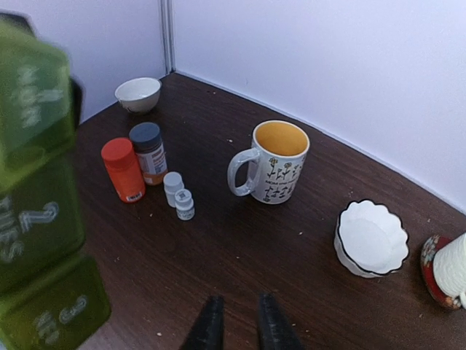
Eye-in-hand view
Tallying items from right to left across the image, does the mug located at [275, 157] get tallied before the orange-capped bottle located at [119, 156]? Yes
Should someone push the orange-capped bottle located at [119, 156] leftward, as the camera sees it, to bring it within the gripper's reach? No
